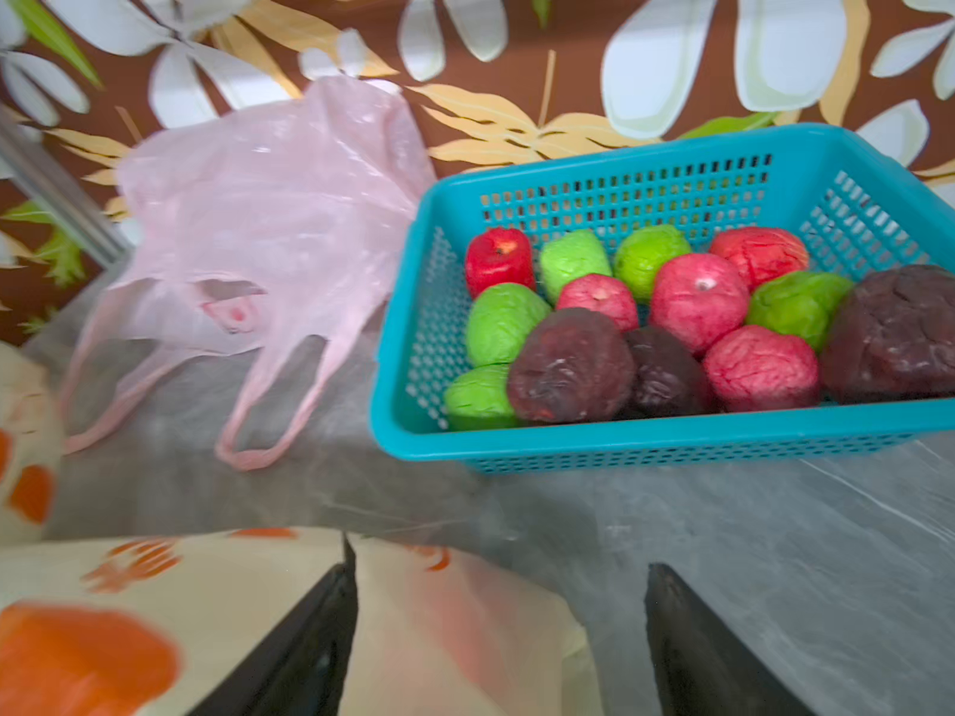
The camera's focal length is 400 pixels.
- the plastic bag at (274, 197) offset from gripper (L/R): Left 20.7 centimeters
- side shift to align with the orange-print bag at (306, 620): Left 3.6 centimeters
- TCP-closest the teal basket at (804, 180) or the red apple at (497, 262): The red apple
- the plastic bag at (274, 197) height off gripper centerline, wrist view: Up 4.5 centimeters
